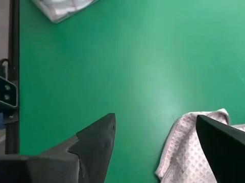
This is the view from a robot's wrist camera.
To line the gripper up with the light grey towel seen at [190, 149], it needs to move 0.062 meters right.
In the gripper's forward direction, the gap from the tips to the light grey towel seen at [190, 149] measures 0.101 meters.
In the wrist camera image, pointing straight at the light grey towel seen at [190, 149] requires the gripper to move down.
